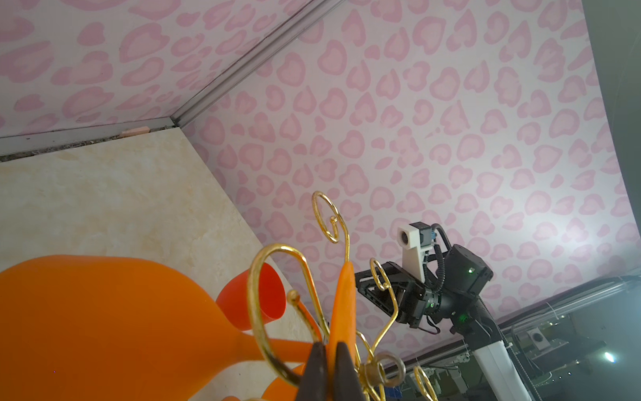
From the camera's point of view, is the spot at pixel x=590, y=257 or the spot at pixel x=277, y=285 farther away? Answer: the spot at pixel x=590, y=257
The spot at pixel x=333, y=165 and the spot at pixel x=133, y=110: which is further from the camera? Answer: the spot at pixel x=333, y=165
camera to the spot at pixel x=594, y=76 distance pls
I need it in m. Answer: 0.624 metres
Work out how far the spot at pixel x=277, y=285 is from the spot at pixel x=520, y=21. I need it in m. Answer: 0.751 metres
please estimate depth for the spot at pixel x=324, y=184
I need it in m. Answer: 0.763 metres
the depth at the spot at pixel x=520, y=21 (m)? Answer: 0.597 metres
